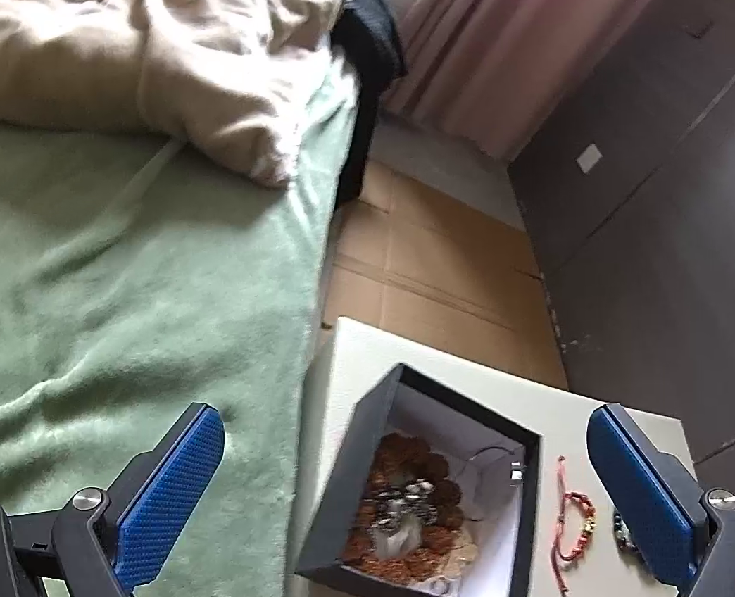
Query: How much more distant than the point at (363,135) is the point at (365,246)?
A. 12.8 inches
B. 7.2 inches
C. 4.0 inches
Result: B.
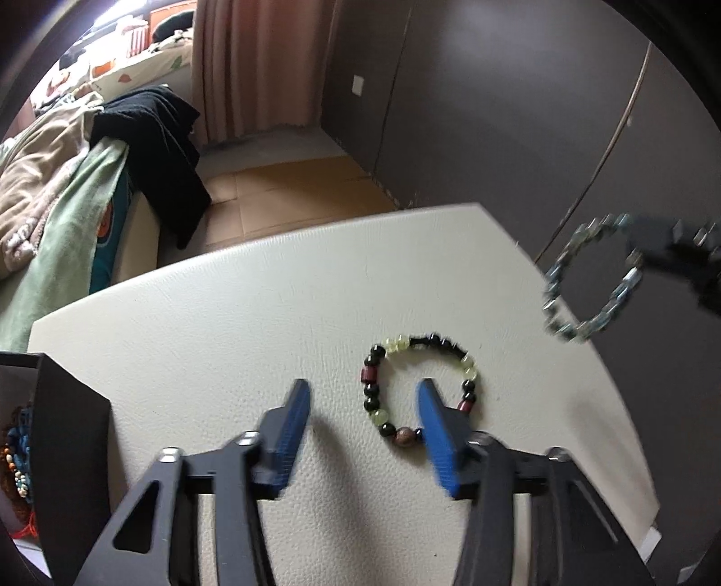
Query: How much more distant than the point at (291,409) is the point at (223,383)?
A. 8.2 inches
B. 1.4 inches
C. 2.5 inches
D. 4.5 inches
Result: B.
